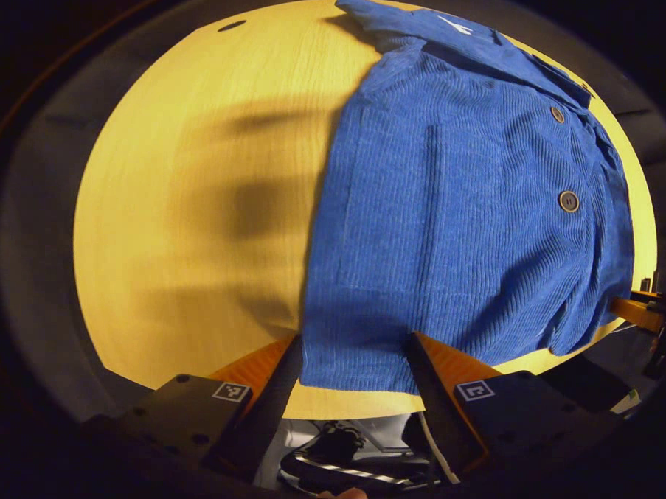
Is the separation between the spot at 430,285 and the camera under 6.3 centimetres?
Nope.
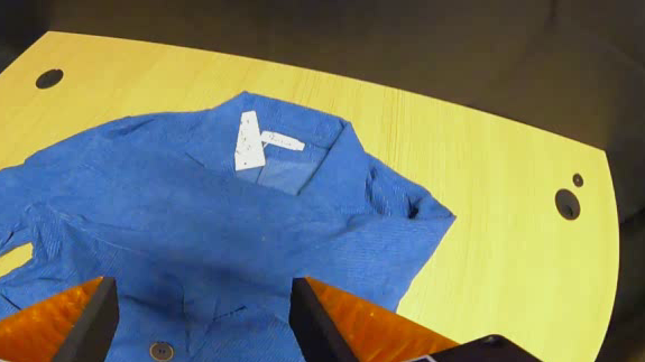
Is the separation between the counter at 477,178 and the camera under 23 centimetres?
Nope.
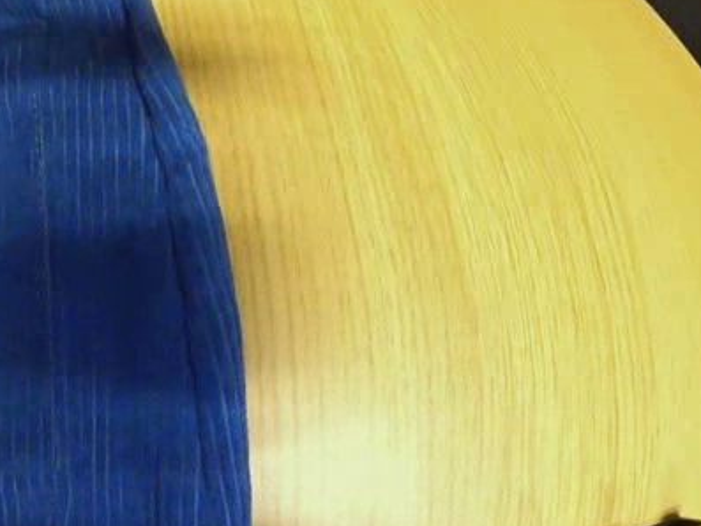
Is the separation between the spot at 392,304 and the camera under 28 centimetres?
Yep.
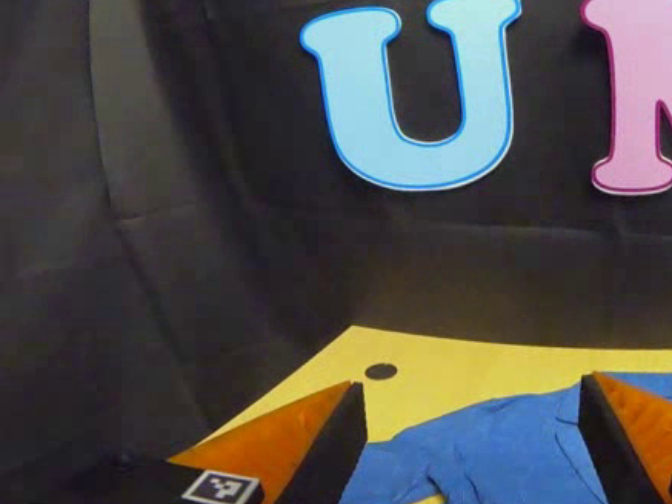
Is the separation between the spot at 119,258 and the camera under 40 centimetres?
Nope.
